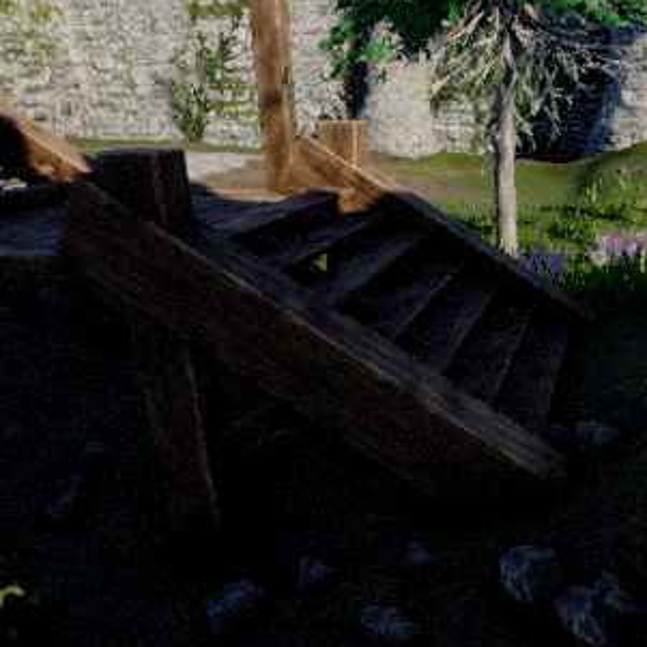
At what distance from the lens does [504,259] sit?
6.40 meters

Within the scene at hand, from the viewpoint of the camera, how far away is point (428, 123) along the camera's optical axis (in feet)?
96.4

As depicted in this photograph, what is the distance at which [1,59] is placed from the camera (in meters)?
31.6

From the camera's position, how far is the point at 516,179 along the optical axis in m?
25.3

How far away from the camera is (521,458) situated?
11.7 ft

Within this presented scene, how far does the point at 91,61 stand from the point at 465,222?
26.8 meters

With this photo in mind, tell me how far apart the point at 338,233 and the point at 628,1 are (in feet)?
17.1

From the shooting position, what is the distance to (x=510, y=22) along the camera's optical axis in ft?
30.4

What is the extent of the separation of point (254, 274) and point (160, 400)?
3.52 ft

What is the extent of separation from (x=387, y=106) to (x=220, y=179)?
28.6 ft

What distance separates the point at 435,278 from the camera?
5.85m

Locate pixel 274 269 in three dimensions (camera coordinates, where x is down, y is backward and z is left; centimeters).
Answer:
(-28, -416, 27)

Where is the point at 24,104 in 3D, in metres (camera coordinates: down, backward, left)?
(-8.66, -32.05, 12.05)

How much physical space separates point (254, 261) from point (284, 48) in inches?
183

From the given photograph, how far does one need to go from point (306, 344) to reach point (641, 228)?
35.1 ft

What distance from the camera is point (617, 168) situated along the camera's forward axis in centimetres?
2148

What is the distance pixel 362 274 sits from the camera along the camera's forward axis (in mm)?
5085

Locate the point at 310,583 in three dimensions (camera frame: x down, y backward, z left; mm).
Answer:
(1475, -3742, 71)
